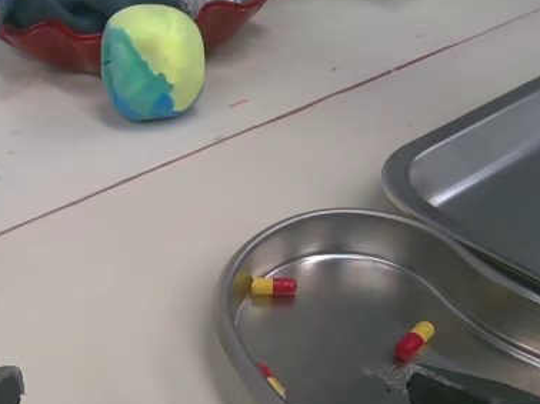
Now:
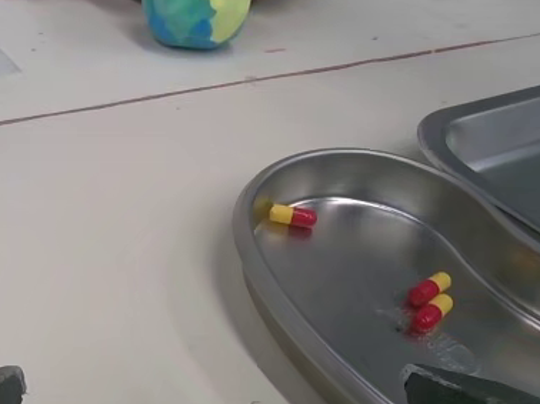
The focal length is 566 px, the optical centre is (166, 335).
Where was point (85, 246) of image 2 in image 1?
[81, 357]
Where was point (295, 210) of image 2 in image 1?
[274, 281]
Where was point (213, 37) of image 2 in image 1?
[176, 108]
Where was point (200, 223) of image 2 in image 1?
[186, 311]
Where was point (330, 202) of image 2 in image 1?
[307, 261]
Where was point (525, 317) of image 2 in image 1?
[514, 352]
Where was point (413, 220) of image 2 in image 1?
[391, 265]
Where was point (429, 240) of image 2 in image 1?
[409, 284]
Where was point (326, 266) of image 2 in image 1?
[312, 332]
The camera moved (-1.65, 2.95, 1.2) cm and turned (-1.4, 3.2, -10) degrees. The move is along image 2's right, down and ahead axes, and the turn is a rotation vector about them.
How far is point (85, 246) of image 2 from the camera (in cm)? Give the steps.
Same point in image 1: (81, 357)
Lens distortion: small
Corrected for the turn = (81, 357) rotated by (1.4, -3.2, 10) degrees = (47, 325)
Disparity in y = 325 - 246 = 79 px
Pixels from centre = 325 - 335 = -10 px
Depth = (focal length * move down - pixels from centre * move ahead) / disparity = (566 * 2.95 - (-10) * 1.2) / 79 = (1669.7 - (-12)) / 79 = 1681.7 / 79 = 21.3 cm
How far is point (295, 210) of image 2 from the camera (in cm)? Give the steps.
Same point in image 1: (274, 281)
Lens distortion: small
Corrected for the turn = (274, 281) rotated by (1.4, -3.2, 10) degrees = (251, 284)
Disparity in y = 284 - 210 = 74 px
Pixels from centre = 284 - 335 = -51 px
Depth = (focal length * move down - pixels from centre * move ahead) / disparity = (566 * 2.95 - (-51) * 1.2) / 74 = (1669.7 - (-61.2)) / 74 = 1730.9 / 74 = 23.4 cm
